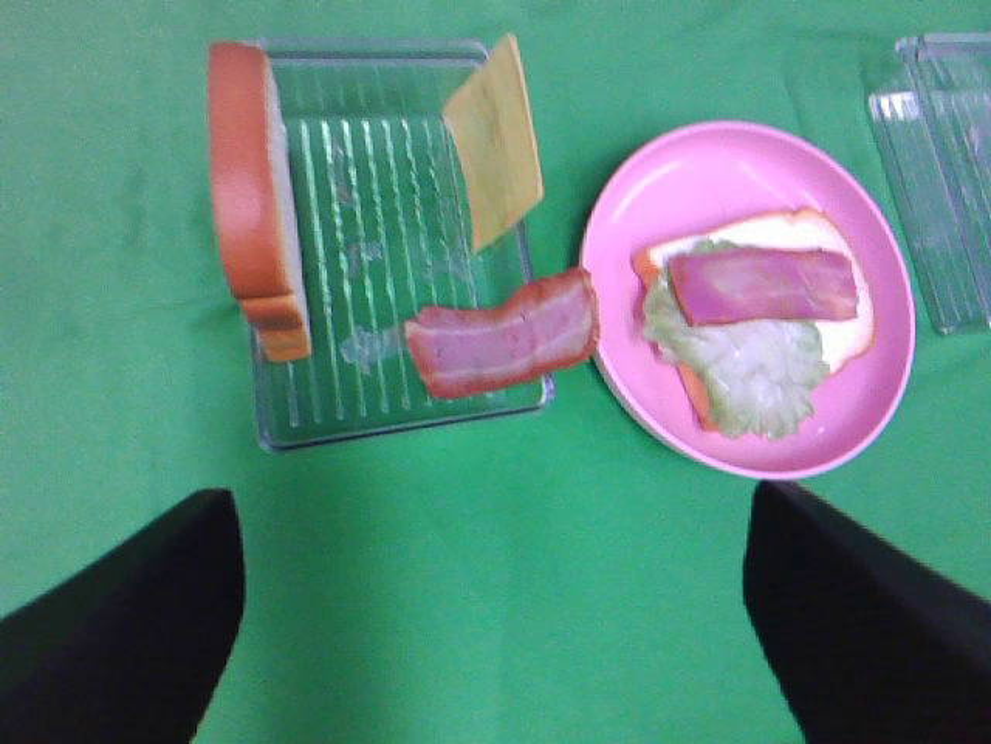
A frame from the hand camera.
Sliding the green cloth at 521,580 over to the bacon strip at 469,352 would move it in the image in this vertical direction: up.
Horizontal side of the fingertips where the green cloth at 521,580 appears: right
